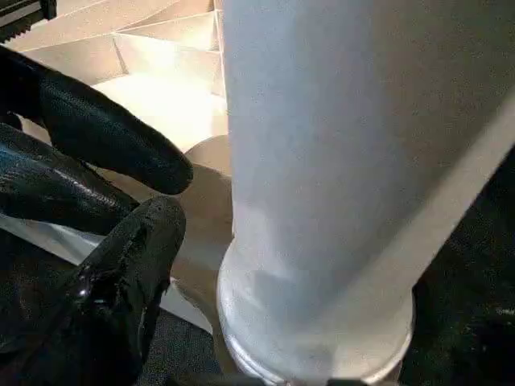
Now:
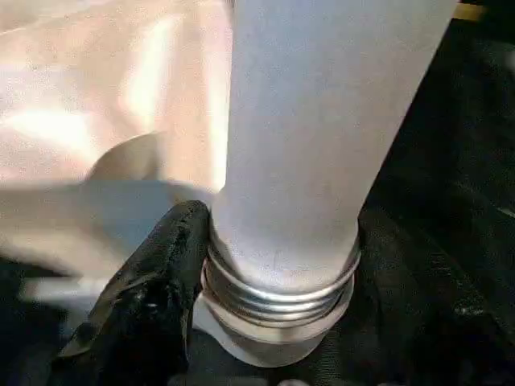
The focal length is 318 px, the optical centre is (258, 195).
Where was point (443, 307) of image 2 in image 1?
on the gripper
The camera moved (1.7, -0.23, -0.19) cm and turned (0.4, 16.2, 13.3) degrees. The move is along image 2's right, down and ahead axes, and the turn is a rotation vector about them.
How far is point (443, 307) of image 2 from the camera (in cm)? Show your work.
Same point in image 1: it moves with the camera, so can't triangulate
Depth ≈ 6.4 cm
